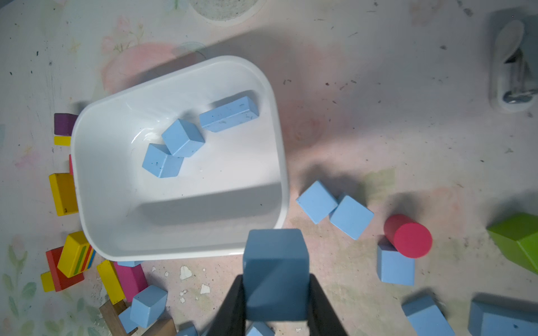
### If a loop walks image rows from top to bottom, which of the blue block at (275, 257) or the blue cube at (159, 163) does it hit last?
the blue block

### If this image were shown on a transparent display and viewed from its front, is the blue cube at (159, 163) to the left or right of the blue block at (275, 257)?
left

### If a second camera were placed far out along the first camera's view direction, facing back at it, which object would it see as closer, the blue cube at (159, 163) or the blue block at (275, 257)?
the blue cube

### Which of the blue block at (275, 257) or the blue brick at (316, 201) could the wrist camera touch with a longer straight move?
the blue brick

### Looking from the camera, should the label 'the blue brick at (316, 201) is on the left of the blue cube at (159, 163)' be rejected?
yes

